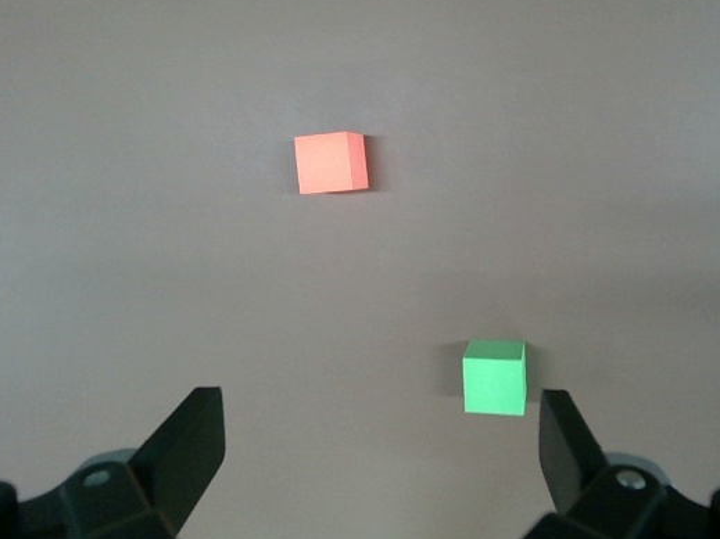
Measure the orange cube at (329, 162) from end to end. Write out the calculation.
True span: about 7.7 cm
Edges: (297, 166), (366, 159)
Span in the image = sqrt((366 - 297)^2 + (166 - 159)^2) = 69 px
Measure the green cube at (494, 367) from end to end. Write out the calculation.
True span: about 7.7 cm
Edges: (494, 341), (494, 414)
Span in the image = 414 - 341 = 73 px
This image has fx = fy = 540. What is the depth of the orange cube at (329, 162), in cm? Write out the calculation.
Depth = focal length * true span / span in the image = 540 * 7.7 / 69 = 60.3 cm
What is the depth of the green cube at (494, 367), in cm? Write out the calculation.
Depth = focal length * true span / span in the image = 540 * 7.7 / 73 = 57.0 cm
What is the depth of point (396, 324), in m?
0.638
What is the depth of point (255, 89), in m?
0.644
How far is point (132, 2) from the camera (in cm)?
66.5
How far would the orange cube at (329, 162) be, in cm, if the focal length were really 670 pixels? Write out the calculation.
Depth = focal length * true span / span in the image = 670 * 7.7 / 69 = 74.8 cm
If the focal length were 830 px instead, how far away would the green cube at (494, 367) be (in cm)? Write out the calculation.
Depth = focal length * true span / span in the image = 830 * 7.7 / 73 = 87.5 cm
